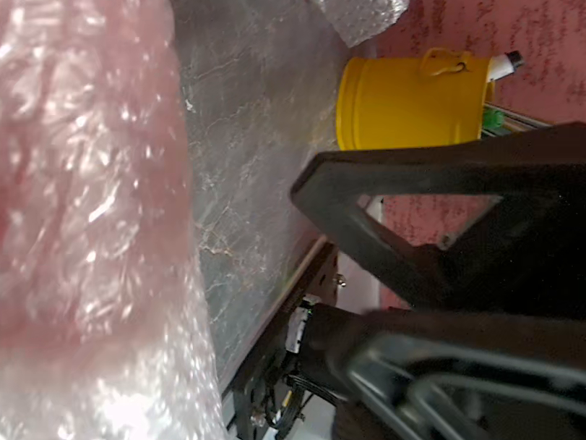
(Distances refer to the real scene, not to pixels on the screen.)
- distance between pixel 215,295 and pixel 492,213: 20.0 cm
- measured depth of pixel 235,231: 33.8 cm
- nearer of pixel 442,260 and pixel 563,43: pixel 442,260
- camera range to pixel 284,284: 43.9 cm
- 3D dist pixel 235,231 to pixel 563,43: 42.5 cm
- distance from camera to pixel 313,179: 13.1 cm
- pixel 492,213 depth estimate: 16.2 cm
